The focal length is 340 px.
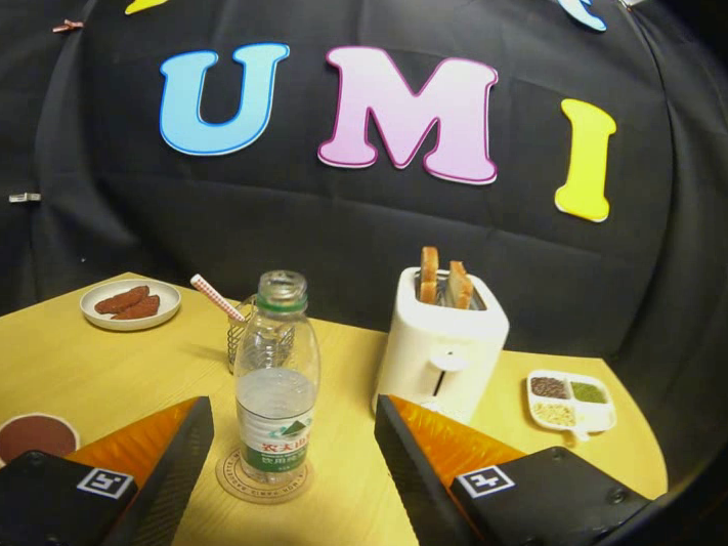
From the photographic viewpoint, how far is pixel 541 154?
1.777ft

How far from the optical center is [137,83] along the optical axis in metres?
0.575

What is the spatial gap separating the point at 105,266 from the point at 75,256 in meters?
0.134

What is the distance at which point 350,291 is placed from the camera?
2.170ft

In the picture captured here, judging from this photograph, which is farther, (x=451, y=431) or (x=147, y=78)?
(x=147, y=78)

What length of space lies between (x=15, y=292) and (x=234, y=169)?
2.812 ft

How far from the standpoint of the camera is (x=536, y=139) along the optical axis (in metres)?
0.534

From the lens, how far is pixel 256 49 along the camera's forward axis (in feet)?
1.751

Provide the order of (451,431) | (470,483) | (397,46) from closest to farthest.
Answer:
(470,483) < (451,431) < (397,46)

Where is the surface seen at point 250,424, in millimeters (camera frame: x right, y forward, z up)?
(-72, 196, -119)

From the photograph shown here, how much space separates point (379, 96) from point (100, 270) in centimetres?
91.3

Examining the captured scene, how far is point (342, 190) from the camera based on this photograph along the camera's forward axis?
60.4 centimetres

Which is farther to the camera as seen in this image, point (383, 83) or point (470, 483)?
point (383, 83)

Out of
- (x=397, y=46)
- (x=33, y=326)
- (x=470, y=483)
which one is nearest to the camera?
(x=470, y=483)

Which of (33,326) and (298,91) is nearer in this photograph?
(33,326)

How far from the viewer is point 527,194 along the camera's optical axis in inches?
22.34

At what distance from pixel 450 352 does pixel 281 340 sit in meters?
0.187

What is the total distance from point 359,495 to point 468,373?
0.171 meters

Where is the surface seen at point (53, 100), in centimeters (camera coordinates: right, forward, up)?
(-90.1, 54.3, 61.8)

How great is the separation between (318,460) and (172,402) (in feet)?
0.607

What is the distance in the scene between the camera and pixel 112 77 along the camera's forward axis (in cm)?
57.0

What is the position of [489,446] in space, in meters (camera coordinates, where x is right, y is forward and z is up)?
(0.048, 0.099, -0.069)

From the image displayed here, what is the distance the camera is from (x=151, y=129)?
2.012 feet
